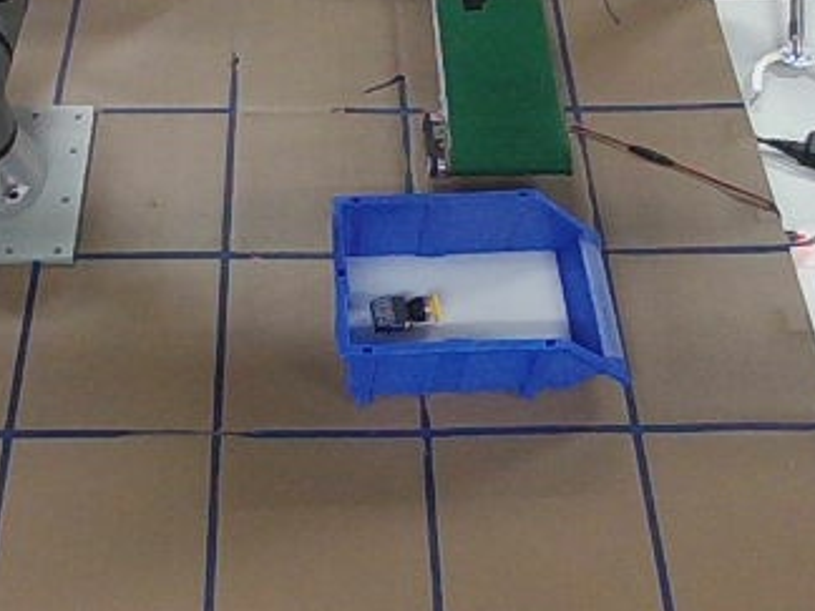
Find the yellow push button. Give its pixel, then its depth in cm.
(388, 313), 107.3 cm
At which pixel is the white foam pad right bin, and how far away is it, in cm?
(486, 297), 109.8 cm
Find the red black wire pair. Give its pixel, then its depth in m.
(630, 147), 1.258 m
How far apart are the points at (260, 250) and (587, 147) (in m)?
0.468
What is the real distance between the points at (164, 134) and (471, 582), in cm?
71.0
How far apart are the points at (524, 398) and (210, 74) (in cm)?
64.2
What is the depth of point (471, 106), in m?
1.207
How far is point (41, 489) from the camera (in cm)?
103.1
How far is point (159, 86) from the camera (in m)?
1.321
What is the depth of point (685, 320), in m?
1.124
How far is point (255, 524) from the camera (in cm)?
101.0
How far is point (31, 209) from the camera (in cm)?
119.7
